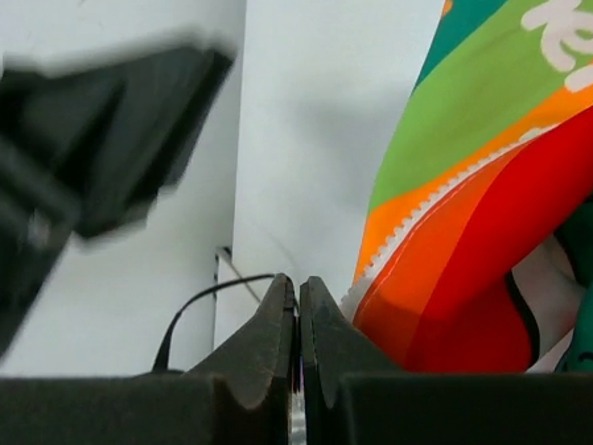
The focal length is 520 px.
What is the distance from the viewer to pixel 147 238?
0.742 meters

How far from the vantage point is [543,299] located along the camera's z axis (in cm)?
16.1

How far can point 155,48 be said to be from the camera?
0.205m

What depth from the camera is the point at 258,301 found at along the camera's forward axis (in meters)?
0.603

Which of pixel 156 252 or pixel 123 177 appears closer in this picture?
pixel 123 177

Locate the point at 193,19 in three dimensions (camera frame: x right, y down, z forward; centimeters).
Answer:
(-13.5, -26.6, 67.2)

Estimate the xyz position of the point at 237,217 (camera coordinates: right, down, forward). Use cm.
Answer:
(-7.7, -0.7, 67.8)

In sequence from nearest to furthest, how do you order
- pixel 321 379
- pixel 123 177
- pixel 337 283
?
1. pixel 321 379
2. pixel 123 177
3. pixel 337 283

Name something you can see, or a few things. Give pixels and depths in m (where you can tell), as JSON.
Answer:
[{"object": "white zipper teeth", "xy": [431, 202]}, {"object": "orange-red fabric", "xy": [497, 270], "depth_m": 0.135}]

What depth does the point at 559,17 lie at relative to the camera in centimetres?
17.7

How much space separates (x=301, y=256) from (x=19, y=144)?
11.95 inches

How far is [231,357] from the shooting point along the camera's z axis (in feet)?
0.289

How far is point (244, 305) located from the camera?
0.646 m

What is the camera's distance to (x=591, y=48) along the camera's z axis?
170 millimetres

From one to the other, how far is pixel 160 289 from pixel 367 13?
544 mm

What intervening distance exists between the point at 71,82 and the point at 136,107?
0.029 m

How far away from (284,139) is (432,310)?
403 mm

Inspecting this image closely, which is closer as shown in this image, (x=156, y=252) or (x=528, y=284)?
(x=528, y=284)
